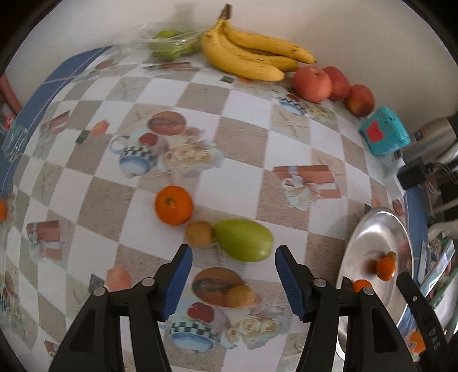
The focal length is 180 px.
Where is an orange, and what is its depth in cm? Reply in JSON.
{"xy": [174, 205], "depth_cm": 14.5}
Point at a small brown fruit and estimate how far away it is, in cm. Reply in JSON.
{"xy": [199, 234], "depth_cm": 14.8}
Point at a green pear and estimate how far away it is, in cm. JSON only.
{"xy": [243, 239], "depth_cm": 14.2}
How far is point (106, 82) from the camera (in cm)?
20.2
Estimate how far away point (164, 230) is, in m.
0.164
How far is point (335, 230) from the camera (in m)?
0.198
